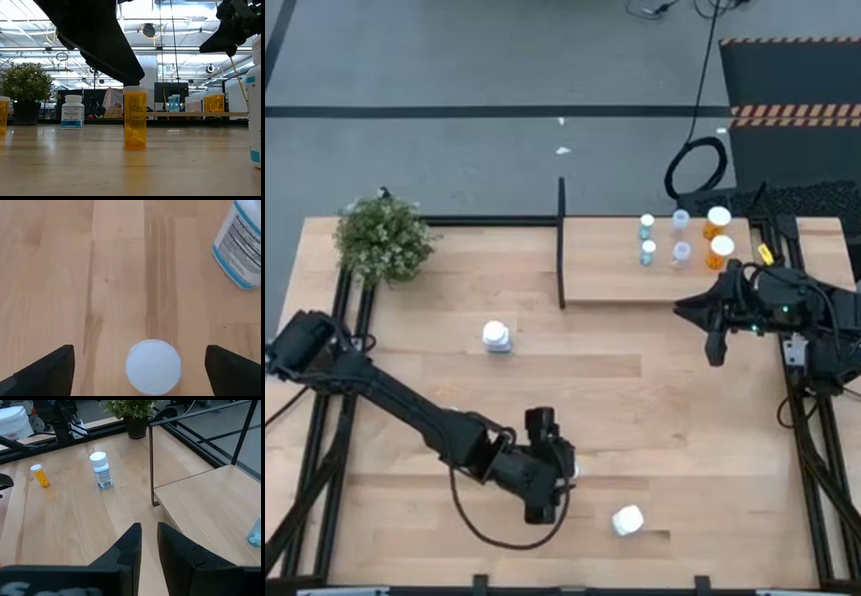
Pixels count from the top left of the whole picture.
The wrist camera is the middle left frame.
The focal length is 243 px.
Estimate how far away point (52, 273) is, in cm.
20.6
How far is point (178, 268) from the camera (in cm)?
19.8
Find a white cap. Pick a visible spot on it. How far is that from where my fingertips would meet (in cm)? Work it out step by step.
Where the fingertips would meet: at (139, 359), depth: about 11.0 cm
White cap: at (154, 367), depth: about 11.2 cm
Forward = object depth - fingertip depth = 11.2 - 11.0 = 0.2 cm
Right of the fingertips: about 0.7 cm
Down from the fingertips: about 0.4 cm
Straight-line distance = sqrt(forward^2 + right^2 + down^2) = sqrt(0.2^2 + 0.7^2 + 0.4^2) = 0.8 cm
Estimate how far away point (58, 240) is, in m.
0.217
